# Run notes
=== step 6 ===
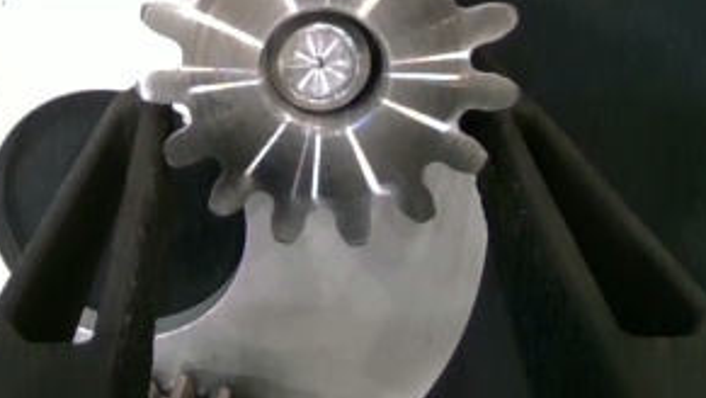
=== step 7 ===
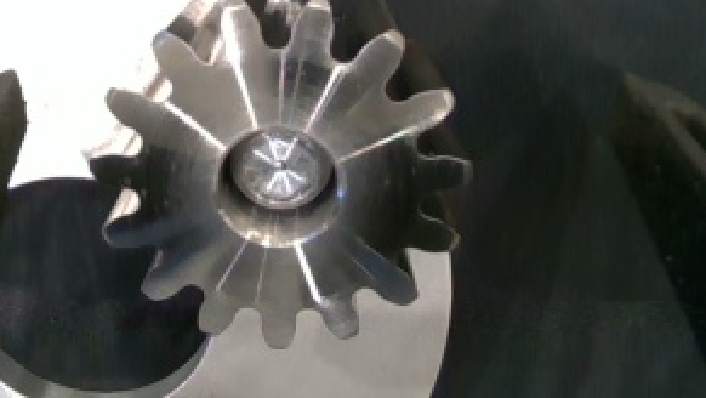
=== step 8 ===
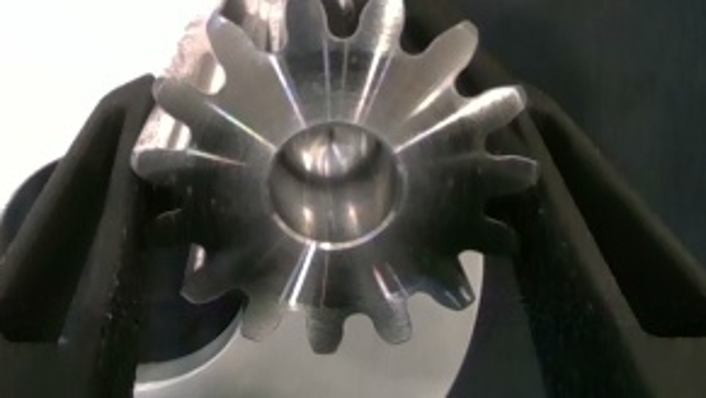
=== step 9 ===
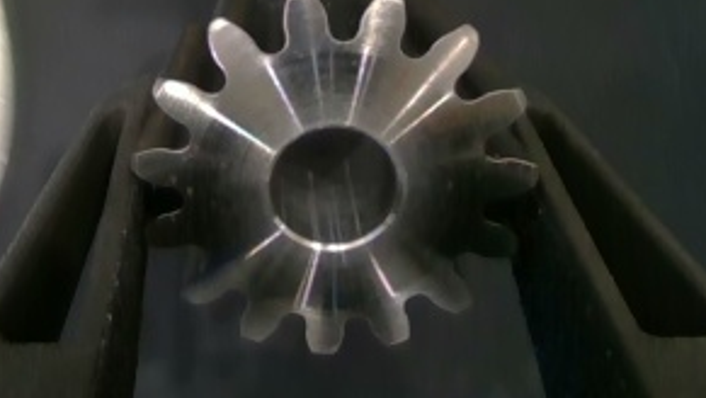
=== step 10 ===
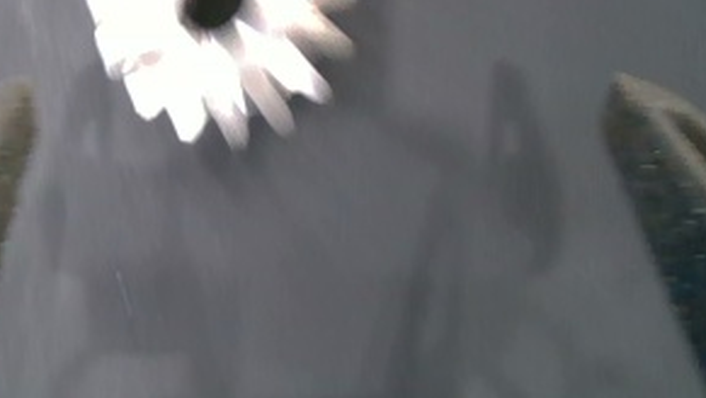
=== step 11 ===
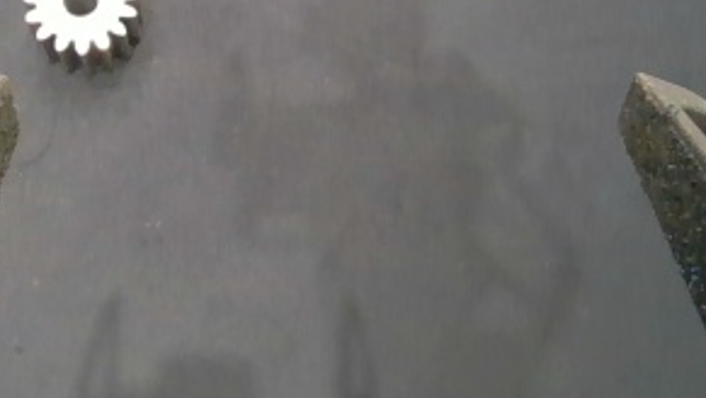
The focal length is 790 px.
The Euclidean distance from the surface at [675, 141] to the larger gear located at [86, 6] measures 30 centimetres.
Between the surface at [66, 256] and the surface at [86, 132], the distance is 6 centimetres.
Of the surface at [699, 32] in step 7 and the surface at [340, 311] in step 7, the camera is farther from the surface at [699, 32] in step 7.
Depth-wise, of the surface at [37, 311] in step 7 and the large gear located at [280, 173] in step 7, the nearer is the large gear located at [280, 173] in step 7.
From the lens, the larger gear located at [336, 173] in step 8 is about 10 centimetres away.
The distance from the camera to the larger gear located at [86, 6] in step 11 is 35 centimetres.
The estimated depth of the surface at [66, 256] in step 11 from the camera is 34 centimetres.
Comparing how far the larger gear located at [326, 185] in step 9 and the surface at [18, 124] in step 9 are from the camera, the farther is the surface at [18, 124] in step 9.
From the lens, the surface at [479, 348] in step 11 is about 37 centimetres away.
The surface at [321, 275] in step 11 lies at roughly 36 centimetres from the camera.
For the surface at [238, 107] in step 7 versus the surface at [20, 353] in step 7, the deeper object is the surface at [20, 353] in step 7.
